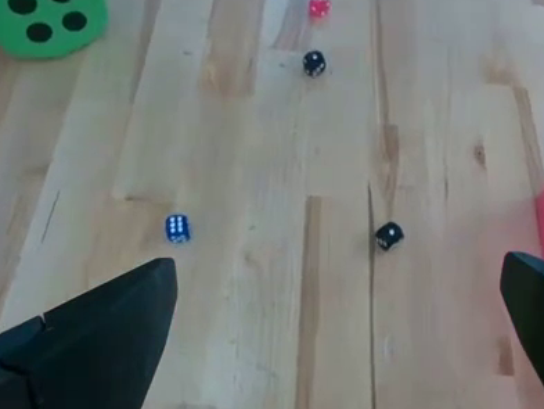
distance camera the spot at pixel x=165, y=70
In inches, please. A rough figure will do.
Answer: approx. 14 inches
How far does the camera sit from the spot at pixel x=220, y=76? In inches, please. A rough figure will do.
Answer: approx. 14 inches
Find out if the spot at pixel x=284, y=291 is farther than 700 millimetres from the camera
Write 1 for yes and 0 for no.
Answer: 0
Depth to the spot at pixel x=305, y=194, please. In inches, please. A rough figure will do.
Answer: approx. 12 inches
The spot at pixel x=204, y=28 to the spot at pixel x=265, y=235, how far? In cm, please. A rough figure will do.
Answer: approx. 19 centimetres
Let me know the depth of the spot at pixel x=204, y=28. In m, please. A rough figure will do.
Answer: approx. 0.38 metres
